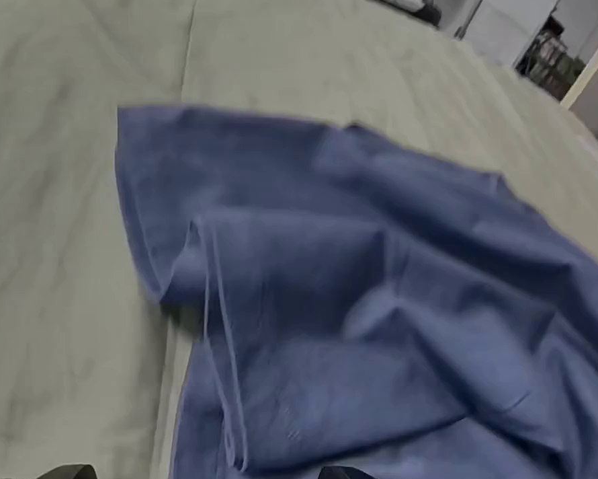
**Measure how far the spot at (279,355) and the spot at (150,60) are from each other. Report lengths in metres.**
Straight-line distance, the spot at (279,355) to the spot at (150,60): 0.249 metres.

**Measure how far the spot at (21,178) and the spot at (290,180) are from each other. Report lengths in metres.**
Straight-line distance, the spot at (21,178) to the spot at (290,180): 0.138 metres.

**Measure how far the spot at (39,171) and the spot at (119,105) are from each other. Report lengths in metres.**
Straight-line distance, the spot at (39,171) to the spot at (119,105): 0.073 metres.

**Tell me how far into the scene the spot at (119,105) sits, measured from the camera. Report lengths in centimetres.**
The spot at (119,105) appears at a camera distance of 21.2 centimetres.

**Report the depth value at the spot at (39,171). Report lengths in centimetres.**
The spot at (39,171) appears at a camera distance of 16.1 centimetres.

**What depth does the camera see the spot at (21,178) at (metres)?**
The z-distance from the camera to the spot at (21,178) is 0.154 metres.

